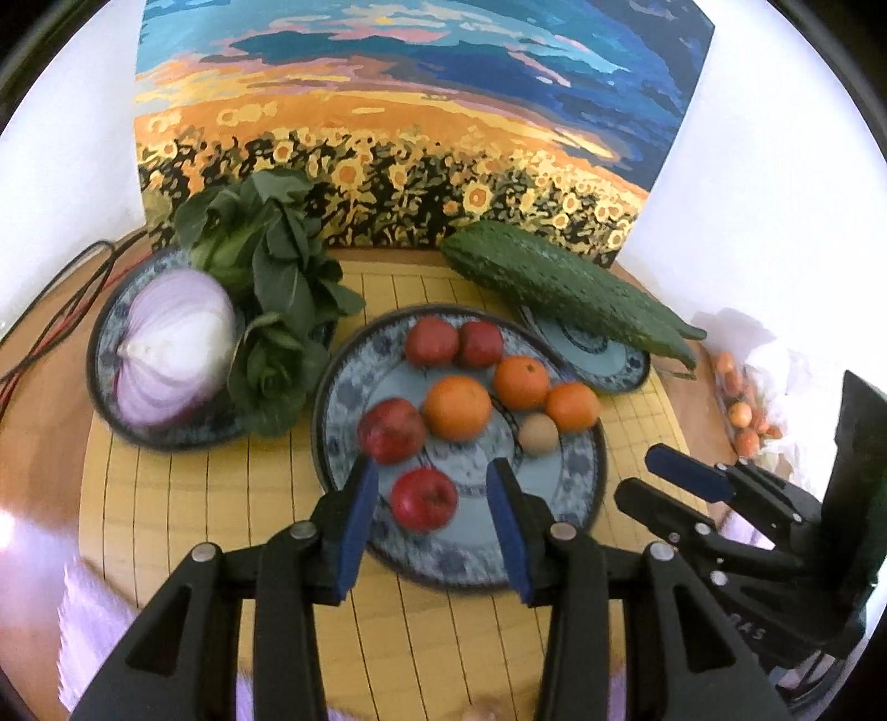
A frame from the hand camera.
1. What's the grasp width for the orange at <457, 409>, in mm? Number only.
34
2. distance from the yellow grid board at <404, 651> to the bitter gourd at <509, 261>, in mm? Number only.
238
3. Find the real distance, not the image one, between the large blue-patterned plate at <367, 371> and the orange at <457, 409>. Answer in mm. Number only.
58
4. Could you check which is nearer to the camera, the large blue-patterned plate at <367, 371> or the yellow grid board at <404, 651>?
yellow grid board
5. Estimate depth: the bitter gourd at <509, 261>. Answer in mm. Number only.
215
